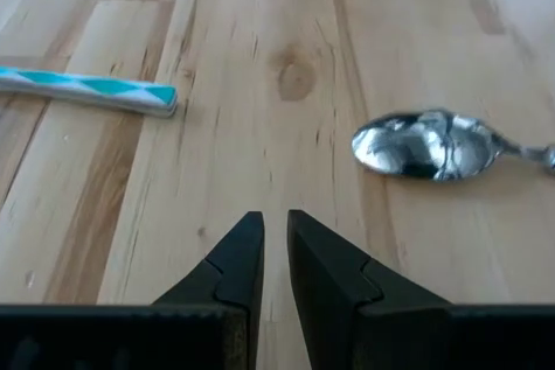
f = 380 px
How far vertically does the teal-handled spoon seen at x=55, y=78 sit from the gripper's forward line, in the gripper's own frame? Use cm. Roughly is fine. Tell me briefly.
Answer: You need 3 cm up.
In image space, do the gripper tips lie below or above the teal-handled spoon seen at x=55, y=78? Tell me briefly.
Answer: The gripper tips appear below the teal-handled spoon seen at x=55, y=78 in the picture.
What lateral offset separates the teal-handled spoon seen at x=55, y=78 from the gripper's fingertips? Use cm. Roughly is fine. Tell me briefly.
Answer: About 9 cm left, I think.
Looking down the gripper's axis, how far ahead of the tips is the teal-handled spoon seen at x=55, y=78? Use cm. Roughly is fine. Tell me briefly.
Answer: The teal-handled spoon seen at x=55, y=78: 7 cm.
